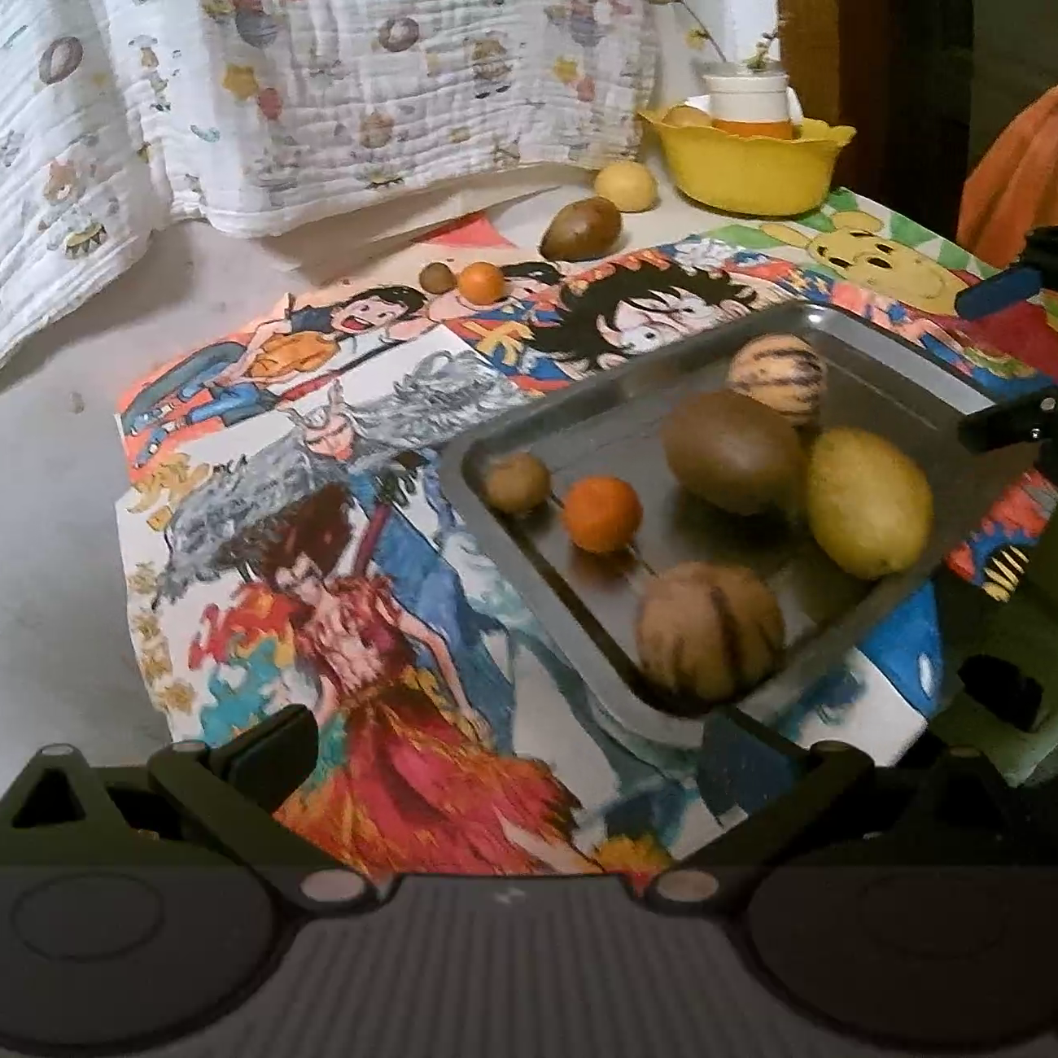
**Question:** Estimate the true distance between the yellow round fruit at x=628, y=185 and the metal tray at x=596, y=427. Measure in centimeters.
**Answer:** 36.2 cm

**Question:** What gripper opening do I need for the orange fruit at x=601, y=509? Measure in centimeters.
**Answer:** 3.3 cm

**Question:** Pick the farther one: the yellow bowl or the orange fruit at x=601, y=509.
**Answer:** the yellow bowl

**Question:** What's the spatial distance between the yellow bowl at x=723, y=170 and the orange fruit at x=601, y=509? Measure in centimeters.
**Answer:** 43.2 cm

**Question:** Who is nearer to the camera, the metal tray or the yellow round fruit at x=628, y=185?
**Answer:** the metal tray

